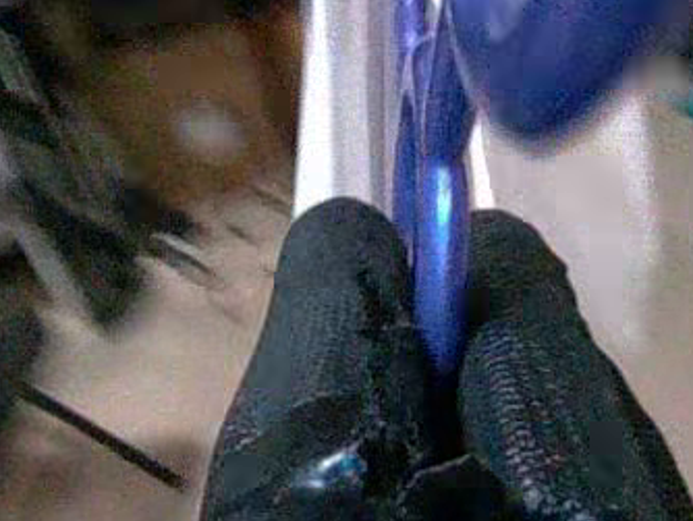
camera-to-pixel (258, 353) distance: 0.07 metres
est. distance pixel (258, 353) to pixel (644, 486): 0.03 metres
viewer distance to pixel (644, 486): 0.06 metres
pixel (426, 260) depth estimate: 0.08 metres
